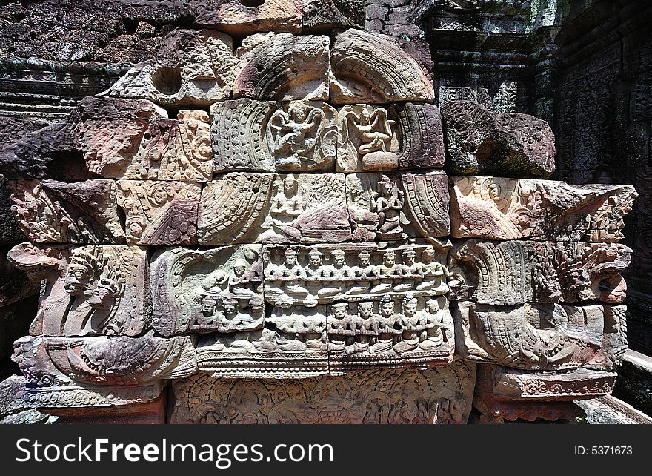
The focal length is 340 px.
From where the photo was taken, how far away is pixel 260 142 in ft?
6.92

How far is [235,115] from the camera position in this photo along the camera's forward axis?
207 cm

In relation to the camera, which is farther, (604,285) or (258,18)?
(604,285)

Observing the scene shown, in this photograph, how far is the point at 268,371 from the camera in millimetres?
2145

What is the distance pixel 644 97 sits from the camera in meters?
4.16

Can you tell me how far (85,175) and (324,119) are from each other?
1545 mm

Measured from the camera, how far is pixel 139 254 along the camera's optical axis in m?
2.07

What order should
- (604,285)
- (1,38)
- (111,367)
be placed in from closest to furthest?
(111,367)
(604,285)
(1,38)

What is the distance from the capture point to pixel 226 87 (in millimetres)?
2109

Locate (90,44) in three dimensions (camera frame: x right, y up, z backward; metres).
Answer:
(-2.56, 2.11, -3.66)

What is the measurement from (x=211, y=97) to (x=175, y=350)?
1590 millimetres

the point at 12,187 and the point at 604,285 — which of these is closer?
the point at 12,187

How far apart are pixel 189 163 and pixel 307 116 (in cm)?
80

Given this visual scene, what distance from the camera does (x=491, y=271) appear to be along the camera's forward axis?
2184 millimetres

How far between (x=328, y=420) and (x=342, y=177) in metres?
1.69

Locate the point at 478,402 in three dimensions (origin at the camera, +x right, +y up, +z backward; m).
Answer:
(1.10, -1.19, -2.44)

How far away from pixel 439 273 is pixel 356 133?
1060 millimetres

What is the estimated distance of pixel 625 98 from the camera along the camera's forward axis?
14.7 ft

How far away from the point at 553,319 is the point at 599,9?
5.02 m

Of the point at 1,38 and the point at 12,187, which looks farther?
the point at 1,38

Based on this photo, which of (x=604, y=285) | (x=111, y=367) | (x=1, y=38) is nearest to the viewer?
(x=111, y=367)

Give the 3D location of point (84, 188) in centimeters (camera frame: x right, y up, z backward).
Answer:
(-143, 29, -199)

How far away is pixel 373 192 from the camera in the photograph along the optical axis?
86.1 inches
